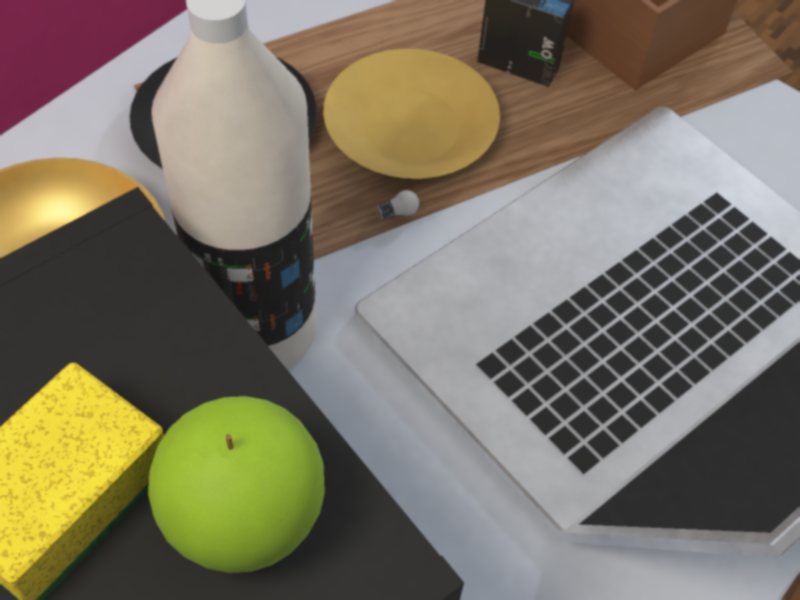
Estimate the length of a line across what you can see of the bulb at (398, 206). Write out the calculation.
Real span ≈ 3.4 cm
Edge pixels: (378, 216), (417, 197)
Span in the image = √((417 - 378)² + (216 - 197)²) = 43 px
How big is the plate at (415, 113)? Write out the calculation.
Real span ≈ 14.7 cm
Edge pixels: (324, 113), (499, 113)
Span in the image = 499 - 324 = 175 px
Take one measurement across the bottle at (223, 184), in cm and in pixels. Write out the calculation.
Real span ≈ 8.4 cm
Edge pixels: (167, 187), (309, 181)
Span in the image = √((309 - 167)² + (187 - 181)²) = 142 px
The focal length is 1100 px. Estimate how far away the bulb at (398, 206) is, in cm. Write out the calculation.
Depth = focal length × real span / span in the image = 1100 × 3.4 / 43 = 87.0 cm
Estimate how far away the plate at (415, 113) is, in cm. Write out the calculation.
Depth = focal length × real span / span in the image = 1100 × 14.7 / 175 = 92.4 cm
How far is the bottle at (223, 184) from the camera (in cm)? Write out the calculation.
Depth = focal length × real span / span in the image = 1100 × 8.4 / 142 = 65.1 cm
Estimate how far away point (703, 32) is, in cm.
98.7
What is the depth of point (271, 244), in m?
0.676
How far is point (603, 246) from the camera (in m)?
0.863
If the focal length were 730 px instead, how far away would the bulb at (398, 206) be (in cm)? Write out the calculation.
Depth = focal length × real span / span in the image = 730 × 3.4 / 43 = 57.7 cm
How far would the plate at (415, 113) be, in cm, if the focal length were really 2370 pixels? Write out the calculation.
Depth = focal length × real span / span in the image = 2370 × 14.7 / 175 = 199.1 cm
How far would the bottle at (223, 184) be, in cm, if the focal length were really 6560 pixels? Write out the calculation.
Depth = focal length × real span / span in the image = 6560 × 8.4 / 142 = 388.1 cm
